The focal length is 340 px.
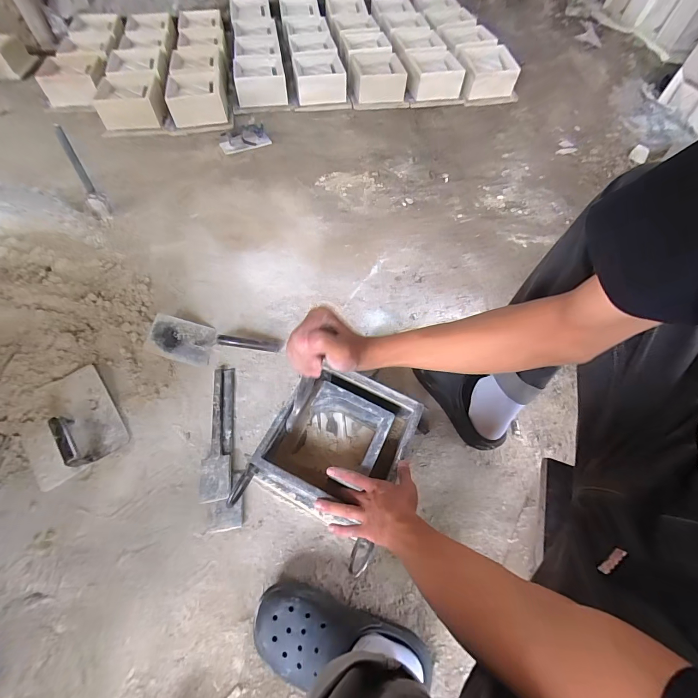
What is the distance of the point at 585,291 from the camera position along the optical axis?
0.335 metres

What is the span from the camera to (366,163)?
4.139 ft

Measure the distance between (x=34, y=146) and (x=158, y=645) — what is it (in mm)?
1519

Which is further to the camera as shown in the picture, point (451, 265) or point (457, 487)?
point (451, 265)

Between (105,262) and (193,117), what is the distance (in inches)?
28.77

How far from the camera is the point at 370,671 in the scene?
0.372m

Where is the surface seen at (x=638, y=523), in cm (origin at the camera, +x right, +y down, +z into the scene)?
(29.2, 17.6, 34.1)

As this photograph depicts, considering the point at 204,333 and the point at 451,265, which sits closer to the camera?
the point at 204,333

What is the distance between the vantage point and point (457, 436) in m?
0.728

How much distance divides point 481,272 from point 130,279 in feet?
3.134

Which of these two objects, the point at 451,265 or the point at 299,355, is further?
the point at 451,265

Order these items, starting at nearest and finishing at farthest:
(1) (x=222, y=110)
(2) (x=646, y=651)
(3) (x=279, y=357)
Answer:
(2) (x=646, y=651)
(3) (x=279, y=357)
(1) (x=222, y=110)

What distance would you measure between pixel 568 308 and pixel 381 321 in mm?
531

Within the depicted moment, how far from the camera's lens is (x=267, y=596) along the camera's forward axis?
527 mm

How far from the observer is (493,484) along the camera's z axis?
67.8 cm

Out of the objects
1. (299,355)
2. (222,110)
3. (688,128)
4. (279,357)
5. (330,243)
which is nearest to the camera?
(299,355)

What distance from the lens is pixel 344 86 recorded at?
1.433 meters

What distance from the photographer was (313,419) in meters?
0.670

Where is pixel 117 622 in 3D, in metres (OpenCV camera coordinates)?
(-0.374, 0.442, 0.546)

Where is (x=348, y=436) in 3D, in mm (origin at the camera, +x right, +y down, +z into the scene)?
(0, 173, 666)

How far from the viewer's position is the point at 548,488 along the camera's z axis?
50.3 cm

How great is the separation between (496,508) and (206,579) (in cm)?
54.2

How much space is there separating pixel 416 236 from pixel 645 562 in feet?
3.041
